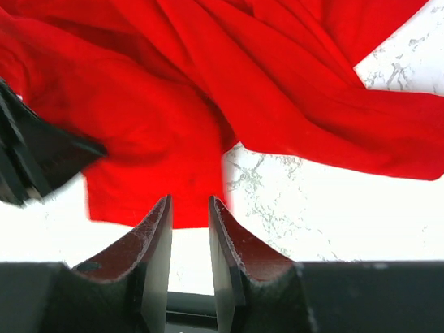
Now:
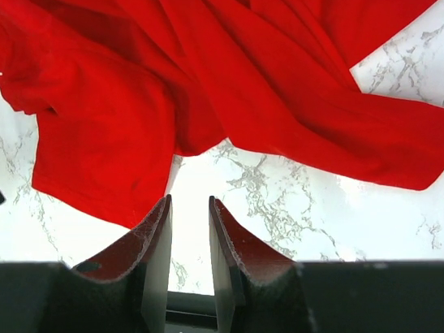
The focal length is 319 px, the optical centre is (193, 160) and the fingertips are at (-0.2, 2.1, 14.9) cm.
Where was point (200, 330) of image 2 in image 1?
[200, 331]
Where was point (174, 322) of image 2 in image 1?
[176, 322]
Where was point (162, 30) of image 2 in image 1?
[170, 42]
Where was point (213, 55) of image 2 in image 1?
[218, 62]
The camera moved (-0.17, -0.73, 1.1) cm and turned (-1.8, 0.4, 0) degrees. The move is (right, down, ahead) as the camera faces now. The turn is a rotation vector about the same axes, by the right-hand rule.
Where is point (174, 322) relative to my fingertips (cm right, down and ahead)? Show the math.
Match in image 1: (176, 322)
Lens distortion: small
With the camera's turn undone = (176, 322) rotated by (1.8, -0.4, 0) degrees = (174, 310)
Shift in y = 310 - 322 = -12 px
Pixels from centre = 310 - 160 = 150 px
Depth = (focal length * move down - pixels from centre * move ahead) / shift = (319 * (-0.73) - 150 * 1.1) / (-12) = (-232.87 - 165) / (-12) = -397.87 / (-12) = 33.2 cm
Right of the camera = (x - centre x) * depth / focal length = (174 - 193) * 33.2 / 319 = -2.0 cm
Down from the camera = (y - centre y) * depth / focal length = (322 - 160) * 33.2 / 319 = 16.9 cm
From the fingertips = (right, down, depth) - fingertips = (-2.0, 16.9, 33.2) - (-0.2, 2.1, 14.9) = (-1.8, 14.8, 18.3) cm
Between the fingers? no
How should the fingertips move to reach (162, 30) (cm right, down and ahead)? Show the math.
Match in image 1: (170, 42)
Lens distortion: small
With the camera's turn undone = (170, 42) rotated by (1.8, -0.4, 0) degrees = (167, 30)
Shift in x = 167 - 162 = 5 px, too small to triangulate
Depth ≈ 26.2 cm
Right of the camera = (x - centre x) * depth / focal length = (162 - 193) * 26.2 / 319 = -2.5 cm
Down from the camera = (y - centre y) * depth / focal length = (30 - 160) * 26.2 / 319 = -10.7 cm
From the fingertips = (right, down, depth) - fingertips = (-2.5, -10.7, 26.2) - (-0.2, 2.1, 14.9) = (-2.3, -12.8, 11.3) cm
Between the fingers? no
